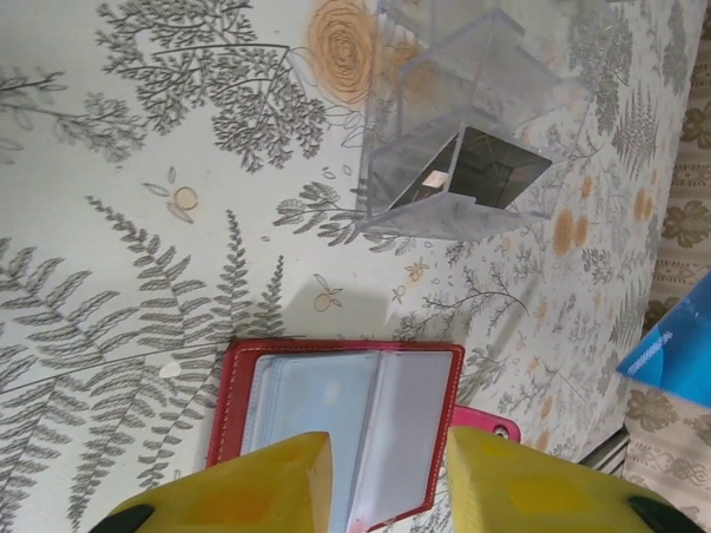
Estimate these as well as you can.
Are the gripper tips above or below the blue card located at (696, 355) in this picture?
Below.
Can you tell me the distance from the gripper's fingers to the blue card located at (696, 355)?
Approx. 13.8 cm.
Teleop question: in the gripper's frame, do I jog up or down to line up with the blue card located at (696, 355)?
Down.
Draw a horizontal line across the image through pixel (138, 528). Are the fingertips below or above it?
Above.
